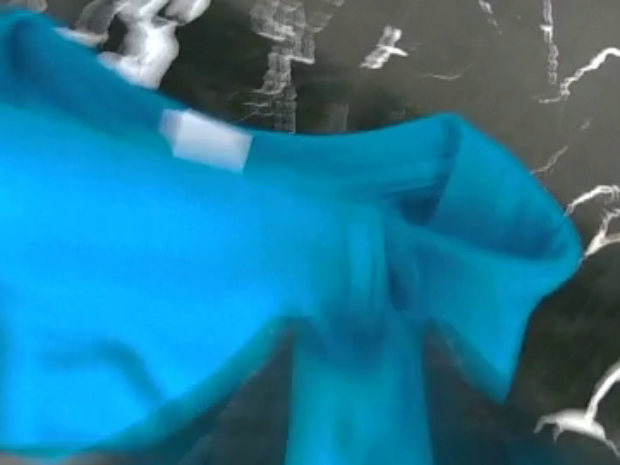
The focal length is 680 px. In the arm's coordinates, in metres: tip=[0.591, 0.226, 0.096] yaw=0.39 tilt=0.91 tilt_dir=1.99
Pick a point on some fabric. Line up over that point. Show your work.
Fabric: at (45, 287)
Going straight down, the gripper lands at: (364, 323)
Error right in the image ~ -0.090 m
Error up in the image ~ 0.011 m
Image right, in the arm's axes = (cos(yaw), sin(yaw)) = (cos(0.39), sin(0.39)) = (0.925, 0.380)
Image up, in the arm's axes = (-sin(yaw), cos(yaw)) = (-0.380, 0.925)
Move = error right * image right + error up * image up = -0.090 * (0.925, 0.380) + 0.011 * (-0.380, 0.925) = (-0.087, -0.024) m
New position = tip + move = (0.591, 0.226) + (-0.087, -0.024) = (0.504, 0.202) m
Distance to move = sqrt((-0.087)**2 + (-0.024)**2) = 0.090 m
Lined up to begin with (within 0.02 m)? 0.090 >= 0.02, so no
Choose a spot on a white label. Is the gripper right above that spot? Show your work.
White label: at (198, 138)
Going straight down, the gripper lands at: (364, 323)
Error right in the image ~ -0.053 m
Error up in the image ~ 0.056 m
Image right, in the arm's axes = (cos(yaw), sin(yaw)) = (cos(0.39), sin(0.39)) = (0.925, 0.380)
Image up, in the arm's axes = (-sin(yaw), cos(yaw)) = (-0.380, 0.925)
Move = error right * image right + error up * image up = -0.053 * (0.925, 0.380) + 0.056 * (-0.380, 0.925) = (-0.070, 0.032) m
New position = tip + move = (0.591, 0.226) + (-0.070, 0.032) = (0.521, 0.258) m
Distance to move = sqrt((-0.070)**2 + 0.032**2) = 0.077 m
Lined up (within 0.02 m)? 0.077 >= 0.02, so no
